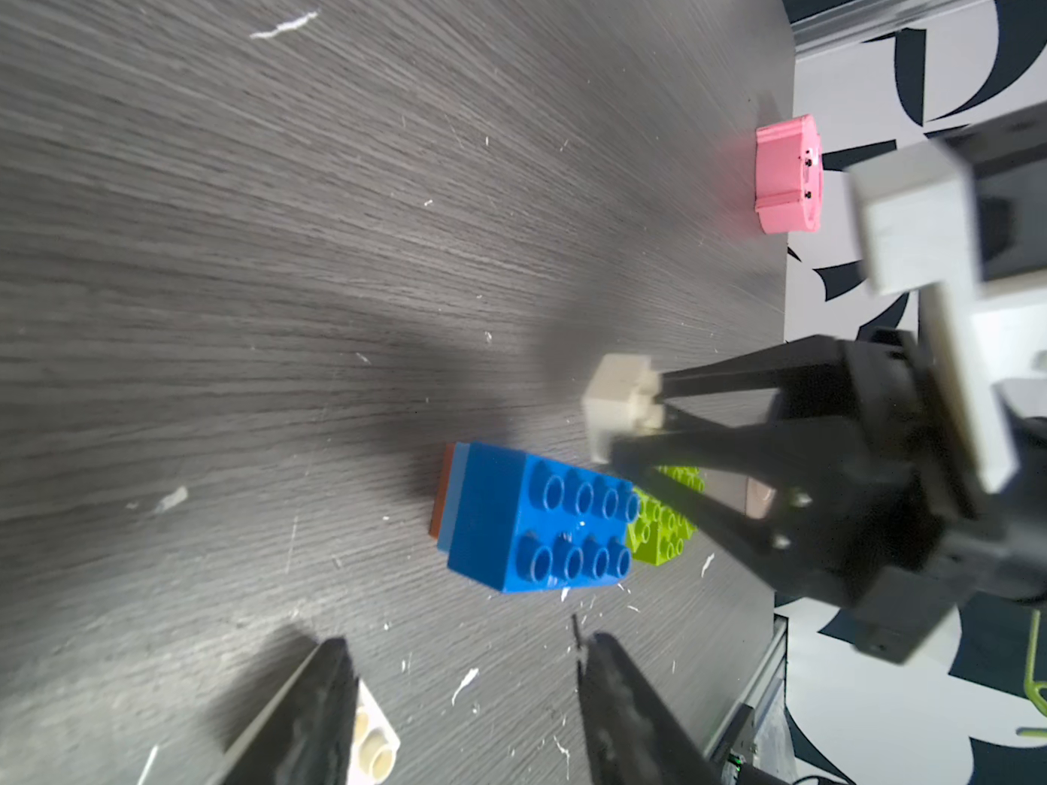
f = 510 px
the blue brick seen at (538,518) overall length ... 6.5 centimeters
